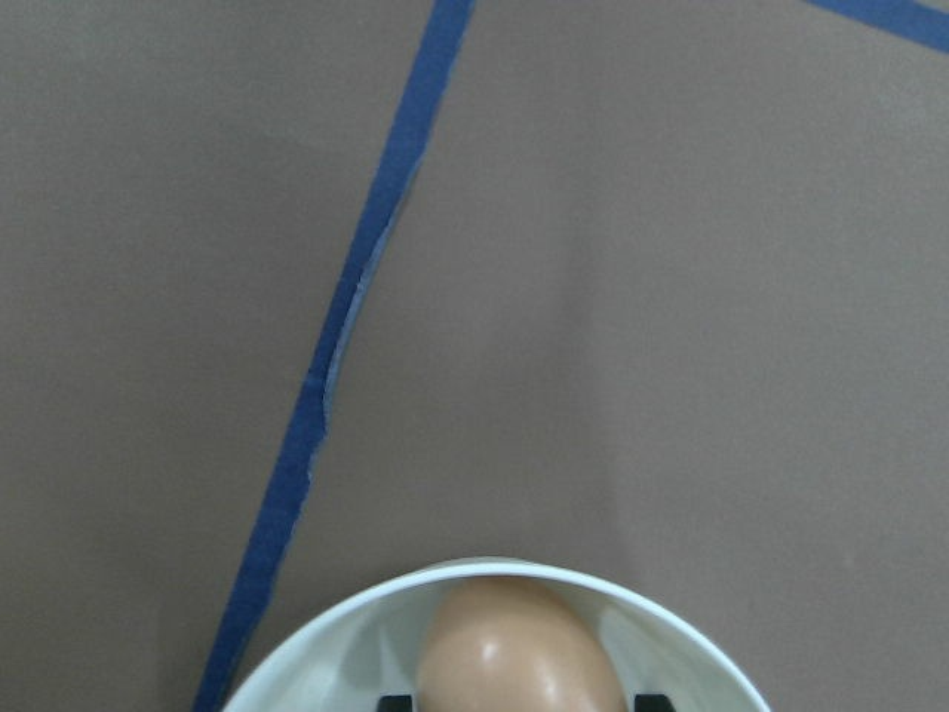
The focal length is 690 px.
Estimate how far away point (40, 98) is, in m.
0.174
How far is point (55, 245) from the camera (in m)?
0.174
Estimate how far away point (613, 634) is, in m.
0.169
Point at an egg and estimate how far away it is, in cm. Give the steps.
Location: (506, 648)
Edges: (424, 644), (599, 644)
Size in the image = 599 - 424 = 175 px
Physical size: about 4.0 cm
Depth = focal length * physical size / size in the image = 690 * 4.0 / 175 = 15.8 cm
